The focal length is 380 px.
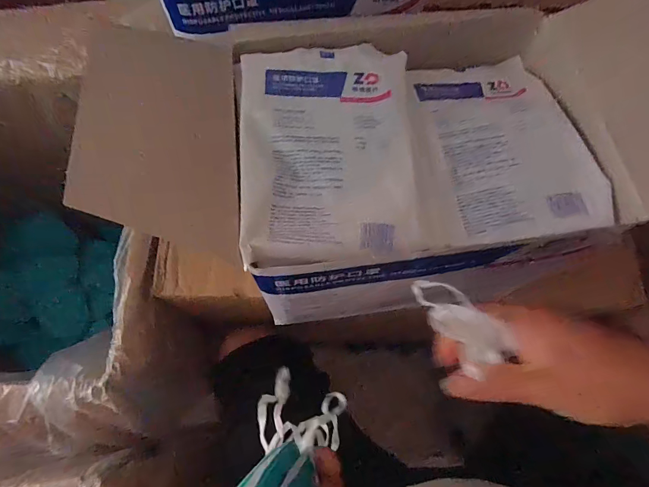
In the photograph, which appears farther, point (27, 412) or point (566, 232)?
point (27, 412)

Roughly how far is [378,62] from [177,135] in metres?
0.253

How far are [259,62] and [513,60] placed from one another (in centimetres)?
23.1

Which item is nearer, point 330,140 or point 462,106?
point 330,140

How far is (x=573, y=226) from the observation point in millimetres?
274

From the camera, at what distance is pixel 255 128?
272 mm

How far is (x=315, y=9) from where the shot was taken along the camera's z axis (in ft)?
1.250

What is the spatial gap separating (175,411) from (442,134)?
41.0 cm

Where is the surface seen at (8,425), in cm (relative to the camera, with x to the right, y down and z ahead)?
(-34.7, 19.9, 38.8)

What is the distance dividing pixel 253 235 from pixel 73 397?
29.0 centimetres

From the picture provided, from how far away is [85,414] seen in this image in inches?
14.86

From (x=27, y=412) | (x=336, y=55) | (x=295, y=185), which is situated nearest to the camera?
(x=295, y=185)

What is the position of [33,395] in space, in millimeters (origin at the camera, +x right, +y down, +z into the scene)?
(-296, 154, 363)

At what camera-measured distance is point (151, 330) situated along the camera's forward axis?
402mm

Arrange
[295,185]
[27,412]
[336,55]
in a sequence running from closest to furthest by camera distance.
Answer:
[295,185] < [336,55] < [27,412]

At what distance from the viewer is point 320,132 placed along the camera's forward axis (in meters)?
0.278

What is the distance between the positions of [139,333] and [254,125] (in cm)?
26.2

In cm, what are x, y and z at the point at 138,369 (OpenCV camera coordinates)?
(-19.8, 13.4, 38.6)

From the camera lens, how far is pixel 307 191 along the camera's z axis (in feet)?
0.866

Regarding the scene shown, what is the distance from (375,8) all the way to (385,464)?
0.522m

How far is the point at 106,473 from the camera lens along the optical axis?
0.352m

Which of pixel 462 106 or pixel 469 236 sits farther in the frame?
pixel 462 106

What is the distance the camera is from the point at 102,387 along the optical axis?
360 millimetres
